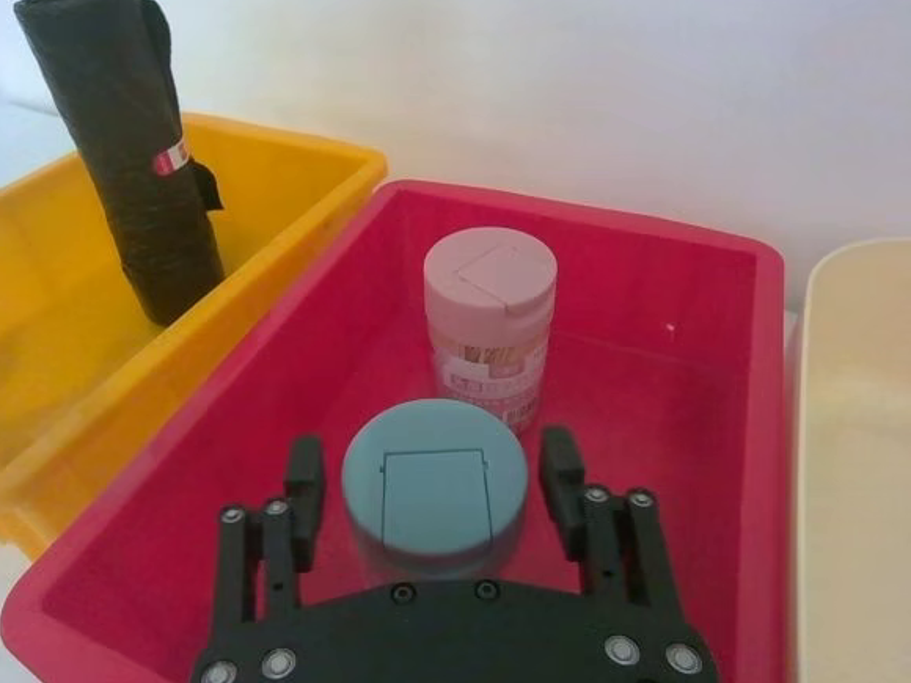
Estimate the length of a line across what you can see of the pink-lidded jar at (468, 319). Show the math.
True size ~ 4.7 cm
Opposite edges: (425, 312), (549, 334)
Apparent size = sqrt((549 - 425)**2 + (334 - 312)**2) = 126 px
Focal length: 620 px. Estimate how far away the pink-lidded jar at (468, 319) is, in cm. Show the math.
Depth = focal length * true size / apparent size = 620 * 4.7 / 126 = 23.1 cm
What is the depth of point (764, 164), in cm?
29.6
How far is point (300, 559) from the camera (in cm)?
14.7
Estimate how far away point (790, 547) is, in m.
0.150
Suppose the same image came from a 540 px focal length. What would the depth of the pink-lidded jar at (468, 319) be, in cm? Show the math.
Depth = focal length * true size / apparent size = 540 * 4.7 / 126 = 20.1 cm
